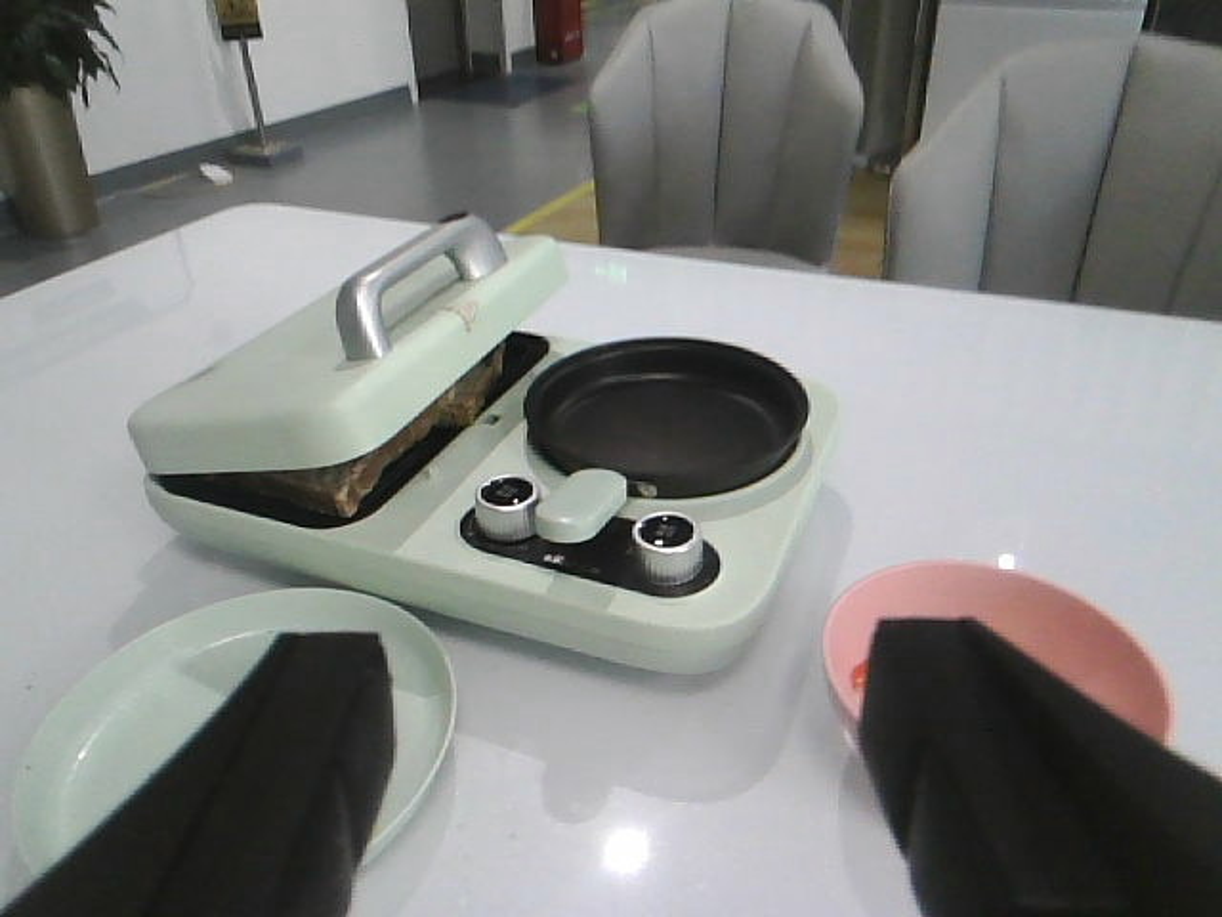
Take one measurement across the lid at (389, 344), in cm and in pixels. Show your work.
Real size ≈ 25.8 cm
Opposite edges: (183, 472), (554, 244)
Size in pixels = √((554 - 183)² + (472 - 244)²) = 435 px
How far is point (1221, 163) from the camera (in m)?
1.106
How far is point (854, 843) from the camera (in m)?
0.383
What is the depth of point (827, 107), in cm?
162.0
